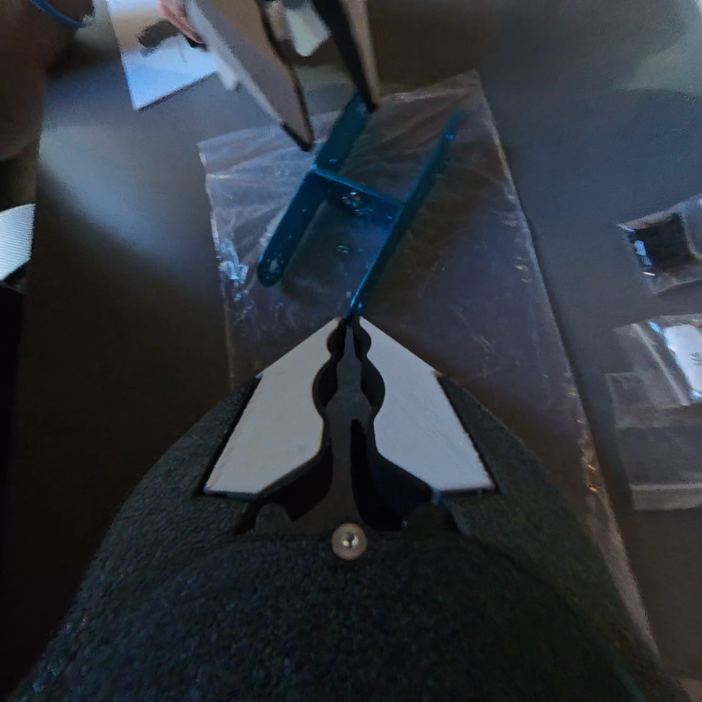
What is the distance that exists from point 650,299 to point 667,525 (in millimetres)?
102

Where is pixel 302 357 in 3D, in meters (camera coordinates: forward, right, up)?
(0.104, -0.017, -0.002)

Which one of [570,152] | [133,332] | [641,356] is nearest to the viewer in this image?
[641,356]

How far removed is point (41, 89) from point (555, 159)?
1.260 ft

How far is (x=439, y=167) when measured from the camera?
0.533ft

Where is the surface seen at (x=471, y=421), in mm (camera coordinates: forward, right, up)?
(79, 32, -19)

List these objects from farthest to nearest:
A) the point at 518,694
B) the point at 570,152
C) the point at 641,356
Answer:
the point at 570,152 > the point at 641,356 > the point at 518,694

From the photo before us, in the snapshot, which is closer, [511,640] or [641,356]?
[511,640]

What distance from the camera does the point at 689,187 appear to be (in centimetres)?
14.8

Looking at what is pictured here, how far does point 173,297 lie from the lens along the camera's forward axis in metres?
0.188

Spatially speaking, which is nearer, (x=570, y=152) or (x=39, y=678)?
(x=39, y=678)

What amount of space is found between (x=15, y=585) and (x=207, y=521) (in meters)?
0.224

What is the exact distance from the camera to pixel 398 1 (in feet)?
0.644

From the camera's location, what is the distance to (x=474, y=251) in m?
0.162

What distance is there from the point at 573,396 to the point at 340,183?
15.6cm

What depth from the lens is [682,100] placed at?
0.156 meters

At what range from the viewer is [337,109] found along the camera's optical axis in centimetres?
19.1

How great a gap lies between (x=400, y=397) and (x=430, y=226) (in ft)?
0.397

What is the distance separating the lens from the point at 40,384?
0.635ft

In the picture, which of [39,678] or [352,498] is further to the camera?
[352,498]

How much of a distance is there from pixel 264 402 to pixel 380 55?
23.5cm

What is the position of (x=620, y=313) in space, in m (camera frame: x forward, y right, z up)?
(0.145, 0.131, 0.019)

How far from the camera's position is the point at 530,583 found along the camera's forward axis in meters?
0.046
